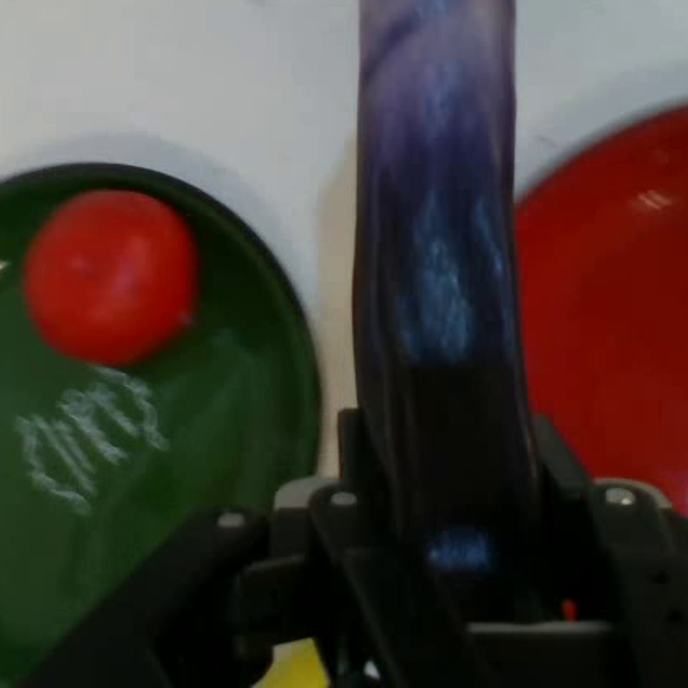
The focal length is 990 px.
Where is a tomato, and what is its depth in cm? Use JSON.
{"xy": [110, 276], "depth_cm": 38.7}
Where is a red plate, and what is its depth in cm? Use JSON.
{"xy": [659, 328], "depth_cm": 38.9}
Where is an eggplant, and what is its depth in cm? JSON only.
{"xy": [438, 230], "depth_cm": 15.3}
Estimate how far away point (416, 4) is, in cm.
16.0
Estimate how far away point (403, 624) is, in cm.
10.1
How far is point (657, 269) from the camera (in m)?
0.39
